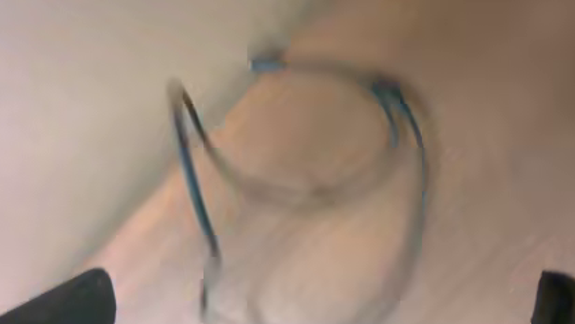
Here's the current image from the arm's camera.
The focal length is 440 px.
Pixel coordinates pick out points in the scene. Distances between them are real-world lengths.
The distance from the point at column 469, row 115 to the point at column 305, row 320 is 0.184 m.
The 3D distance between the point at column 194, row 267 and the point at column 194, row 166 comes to 0.085 m.
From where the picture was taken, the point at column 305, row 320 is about 0.314 m away.
